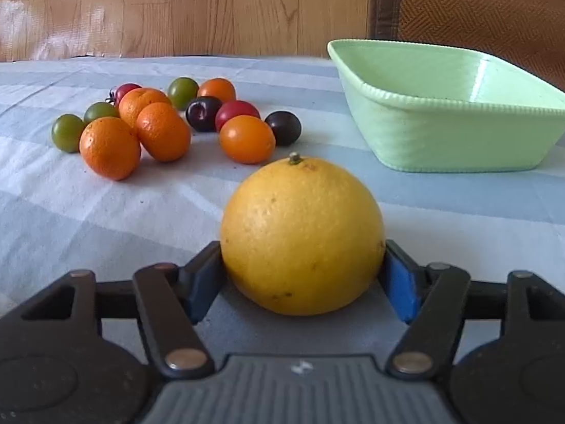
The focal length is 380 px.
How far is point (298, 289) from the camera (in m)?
0.11
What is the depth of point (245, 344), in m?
0.13
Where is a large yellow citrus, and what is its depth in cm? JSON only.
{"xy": [303, 231], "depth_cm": 10.7}
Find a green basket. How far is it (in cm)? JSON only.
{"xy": [431, 108], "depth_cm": 19.8}
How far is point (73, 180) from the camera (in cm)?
21.7
